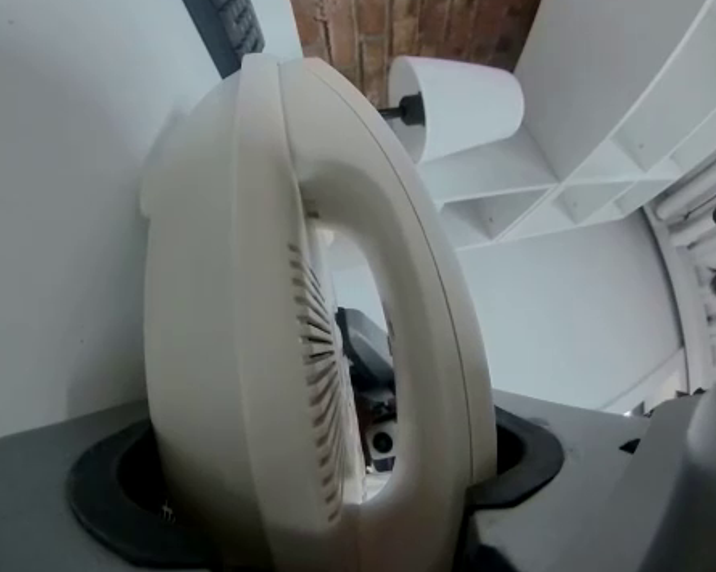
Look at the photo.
From where the picture was taken, point 497,309 is about 841mm away.
The picture puts point 103,368 at a depth of 74mm.
Measured from the camera, point 534,265 is 869mm away.
The distance between the camera and point 153,138 comes out to 104mm.
The Euclidean distance from point 534,265 to point 153,138 measures 1120mm.
